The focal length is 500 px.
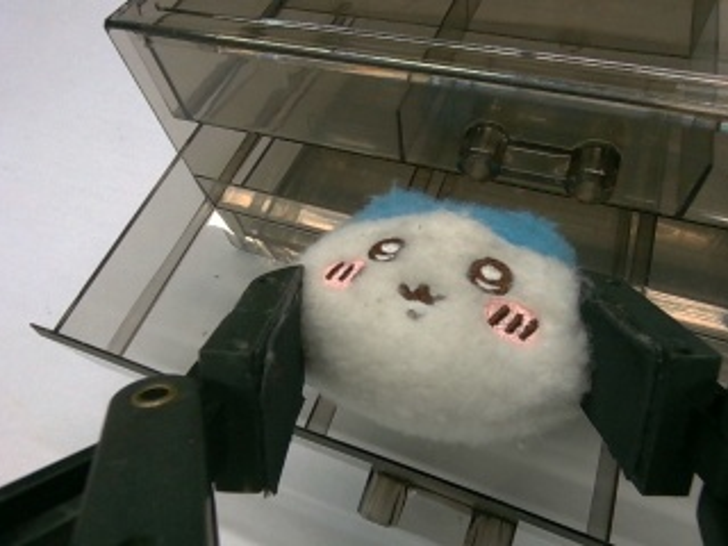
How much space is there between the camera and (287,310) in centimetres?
8.4

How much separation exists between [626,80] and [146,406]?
0.106 metres

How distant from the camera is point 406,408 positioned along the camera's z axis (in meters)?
0.084

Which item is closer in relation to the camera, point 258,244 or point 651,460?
point 651,460

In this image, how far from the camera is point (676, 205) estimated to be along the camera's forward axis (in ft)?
0.368

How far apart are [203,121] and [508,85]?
3.71 inches

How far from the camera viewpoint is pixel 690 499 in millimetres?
144

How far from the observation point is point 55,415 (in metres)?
0.188

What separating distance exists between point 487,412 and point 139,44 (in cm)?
12.9

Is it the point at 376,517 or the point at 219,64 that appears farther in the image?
the point at 219,64

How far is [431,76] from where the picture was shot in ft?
0.360

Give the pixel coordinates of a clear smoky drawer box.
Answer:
(478, 78)

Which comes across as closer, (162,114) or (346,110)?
(346,110)

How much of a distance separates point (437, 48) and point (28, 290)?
20.6 cm

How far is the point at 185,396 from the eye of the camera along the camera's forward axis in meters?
0.065

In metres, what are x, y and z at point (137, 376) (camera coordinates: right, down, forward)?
(-0.085, 0.039, 0.192)

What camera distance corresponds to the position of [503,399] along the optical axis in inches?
3.20

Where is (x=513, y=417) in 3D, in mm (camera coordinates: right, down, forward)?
(25, 24, 82)
